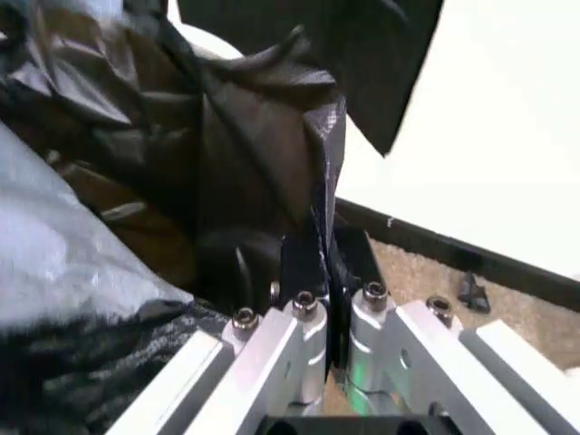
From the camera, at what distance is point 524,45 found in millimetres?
309

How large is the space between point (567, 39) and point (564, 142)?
0.10 metres

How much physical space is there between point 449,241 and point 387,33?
327mm

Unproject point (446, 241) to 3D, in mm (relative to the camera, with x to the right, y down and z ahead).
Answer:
(279, 31, 504)

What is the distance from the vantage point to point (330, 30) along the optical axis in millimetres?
346

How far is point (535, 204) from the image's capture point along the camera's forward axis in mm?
409

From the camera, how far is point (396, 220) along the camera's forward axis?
0.51 m

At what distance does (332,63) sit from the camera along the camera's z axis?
1.189 feet

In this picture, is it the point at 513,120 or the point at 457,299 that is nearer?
the point at 513,120

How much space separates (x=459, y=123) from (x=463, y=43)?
0.08 meters

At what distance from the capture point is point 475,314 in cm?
48.9

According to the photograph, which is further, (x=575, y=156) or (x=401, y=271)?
(x=401, y=271)

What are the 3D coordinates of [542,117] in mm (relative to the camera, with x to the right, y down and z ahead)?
(304, -89, 342)

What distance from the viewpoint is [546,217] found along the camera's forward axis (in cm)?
41.5

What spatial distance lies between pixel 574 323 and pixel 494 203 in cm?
23.8

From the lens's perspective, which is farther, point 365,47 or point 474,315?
point 474,315

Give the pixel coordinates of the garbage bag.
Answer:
(245, 137)

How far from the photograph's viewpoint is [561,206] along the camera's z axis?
397 millimetres
